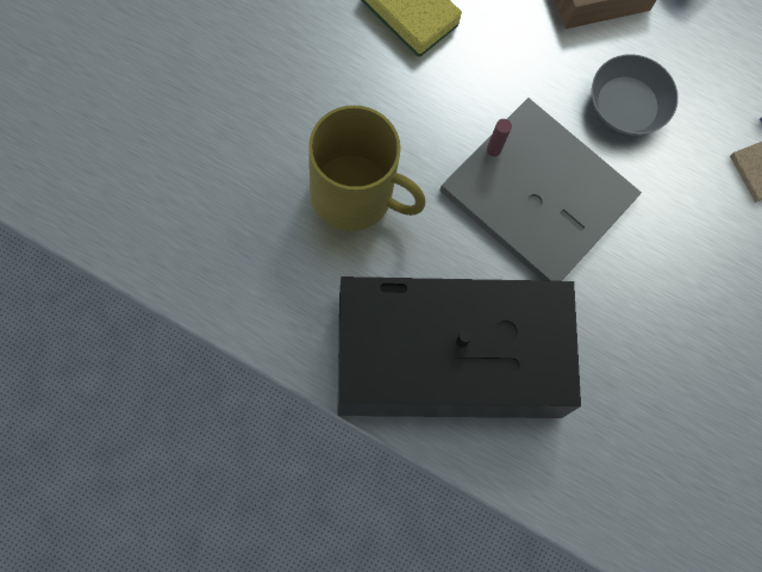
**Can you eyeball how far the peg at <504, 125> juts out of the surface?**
Approx. 2.2 inches

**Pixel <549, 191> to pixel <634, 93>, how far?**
Approx. 6.2 inches

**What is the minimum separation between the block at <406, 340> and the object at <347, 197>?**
Approx. 2.8 inches

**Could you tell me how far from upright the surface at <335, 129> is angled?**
Approx. 0°

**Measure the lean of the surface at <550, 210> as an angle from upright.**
Approx. 90°

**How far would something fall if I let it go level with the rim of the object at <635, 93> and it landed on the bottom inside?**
Approx. 1.0 inches

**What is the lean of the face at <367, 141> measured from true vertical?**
Approx. 0°

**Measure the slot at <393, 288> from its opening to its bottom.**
Approx. 0.3 inches

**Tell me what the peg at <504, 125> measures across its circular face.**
Approx. 0.6 inches

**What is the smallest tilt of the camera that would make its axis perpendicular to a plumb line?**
Approx. 73°

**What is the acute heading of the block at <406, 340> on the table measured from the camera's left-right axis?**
Approx. 0°

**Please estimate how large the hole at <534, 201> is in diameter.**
Approx. 0.6 inches

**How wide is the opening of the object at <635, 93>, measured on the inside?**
Approx. 3.5 inches

